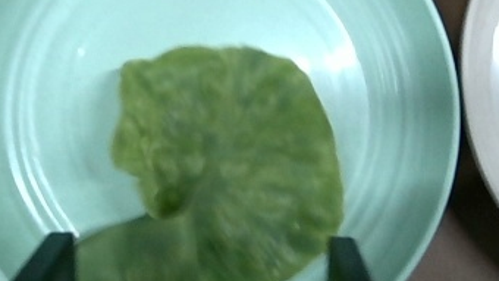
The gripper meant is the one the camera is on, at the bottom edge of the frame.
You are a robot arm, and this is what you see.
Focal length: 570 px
<question>How far off is the lettuce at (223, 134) from the hand's fingertips? Answer in millimeters.</question>
<answer>Roughly 66 mm.</answer>
